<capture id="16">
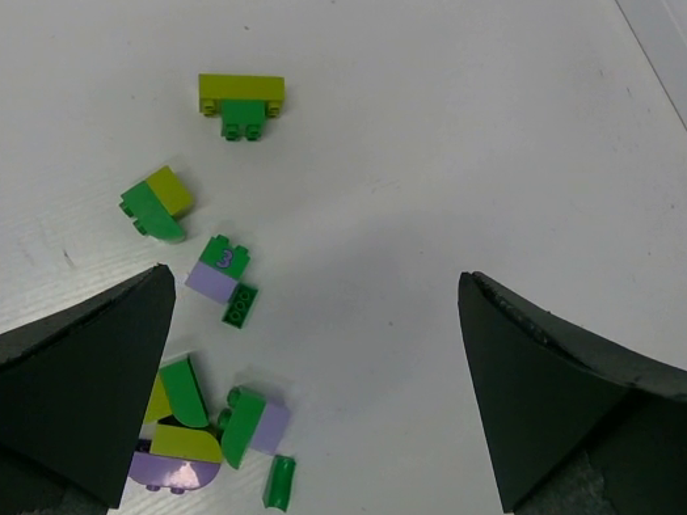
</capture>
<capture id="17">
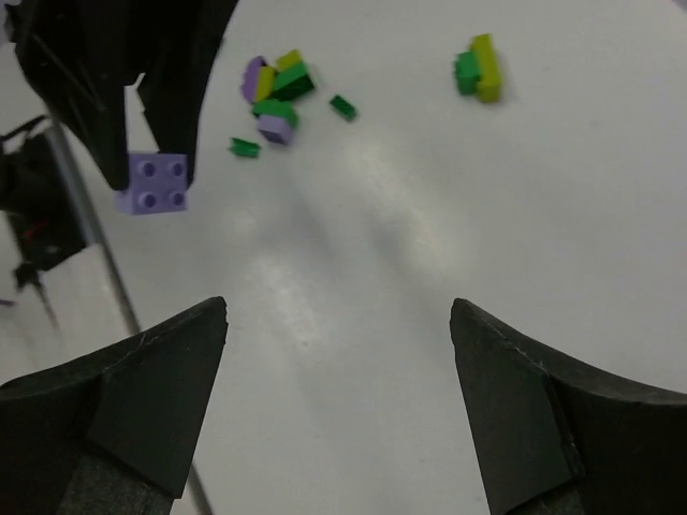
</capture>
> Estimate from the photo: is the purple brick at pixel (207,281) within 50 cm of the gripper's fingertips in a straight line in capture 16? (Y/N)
Y.
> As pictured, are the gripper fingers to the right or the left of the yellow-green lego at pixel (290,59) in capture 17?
right
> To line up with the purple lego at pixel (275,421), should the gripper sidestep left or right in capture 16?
left
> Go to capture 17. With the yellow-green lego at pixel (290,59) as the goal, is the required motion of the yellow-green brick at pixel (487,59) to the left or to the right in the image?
left
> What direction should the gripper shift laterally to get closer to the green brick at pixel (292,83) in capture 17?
left
